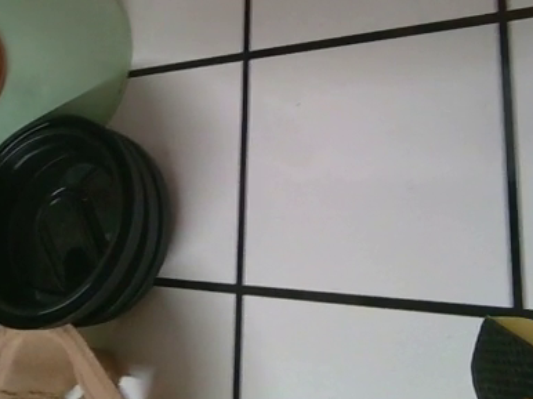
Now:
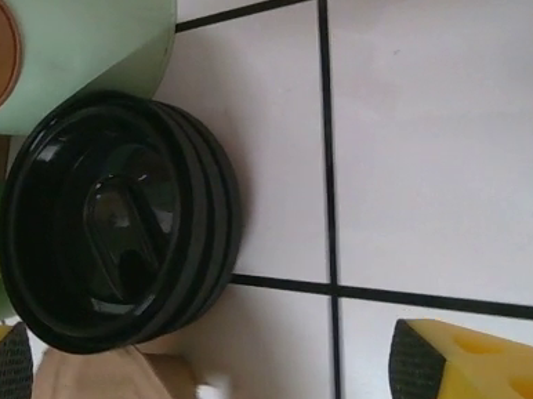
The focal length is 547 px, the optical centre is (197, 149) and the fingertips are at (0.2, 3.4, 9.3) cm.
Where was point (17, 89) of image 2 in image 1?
out of view
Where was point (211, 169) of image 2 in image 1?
[150, 186]
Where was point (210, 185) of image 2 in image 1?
[148, 199]
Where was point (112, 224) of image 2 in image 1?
[61, 226]
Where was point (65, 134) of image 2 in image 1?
[31, 148]
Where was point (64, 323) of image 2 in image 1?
[10, 305]
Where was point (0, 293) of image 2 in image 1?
out of view
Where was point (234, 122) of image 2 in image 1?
[169, 153]
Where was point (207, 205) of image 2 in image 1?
[143, 212]
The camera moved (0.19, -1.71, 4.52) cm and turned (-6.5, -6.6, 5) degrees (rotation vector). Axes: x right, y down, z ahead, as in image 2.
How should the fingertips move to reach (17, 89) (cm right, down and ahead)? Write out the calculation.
In image 1: out of view, so can't triangulate
Depth ≈ 18.7 cm
Right of the camera = (x - centre x) · depth / focal length = (17 - 197) · 18.7 / 547 = -6.2 cm
Down from the camera = (y - centre y) · depth / focal length = (89 - 149) · 18.7 / 547 = -2.1 cm
From the fingertips = (right, down, depth) - fingertips = (-6.2, -2.1, 18.7) - (0.2, 3.4, 9.3) = (-6.4, -5.5, 9.4) cm
Between the fingers? no
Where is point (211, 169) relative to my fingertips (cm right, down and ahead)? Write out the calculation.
In image 1: (150, 186)
Lens distortion: small
With the camera's turn undone = (150, 186) rotated by (6.5, 6.6, -5) degrees = (214, 125)
Disparity in y = 125 - 169 = -44 px
Pixels from centre = 125 - 149 = -24 px
Depth = (focal length · move down - pixels from centre · move ahead) / disparity = (547 · (-1.71) - (-24) · 4.52) / (-44) = (-935.37 - (-108.48)) / (-44) = -826.89 / (-44) = 18.8 cm
Right of the camera = (x - centre x) · depth / focal length = (211 - 197) · 18.8 / 547 = 0.5 cm
Down from the camera = (y - centre y) · depth / focal length = (169 - 149) · 18.8 / 547 = 0.7 cm
From the fingertips = (right, down, depth) - fingertips = (0.5, 0.7, 18.8) - (0.2, 3.4, 9.3) = (0.3, -2.7, 9.5) cm
Between the fingers? no
